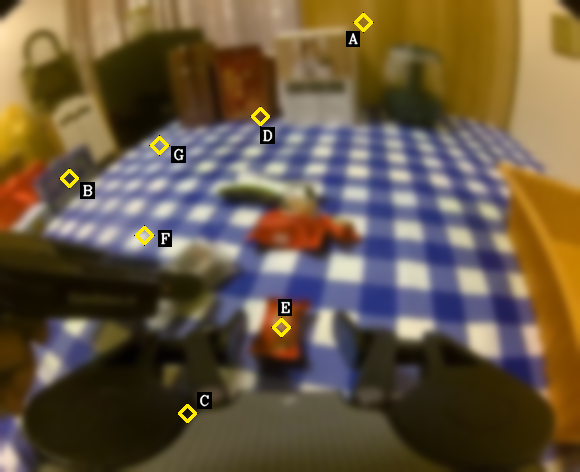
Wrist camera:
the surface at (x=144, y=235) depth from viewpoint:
27.0 centimeters
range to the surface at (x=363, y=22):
40.0 centimeters
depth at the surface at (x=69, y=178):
64.1 centimeters
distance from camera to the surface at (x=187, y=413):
5.1 centimeters
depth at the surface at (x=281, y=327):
15.3 centimeters
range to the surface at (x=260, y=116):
51.0 centimeters
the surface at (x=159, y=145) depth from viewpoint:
48.6 centimeters
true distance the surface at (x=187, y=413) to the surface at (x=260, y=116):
55.7 centimeters
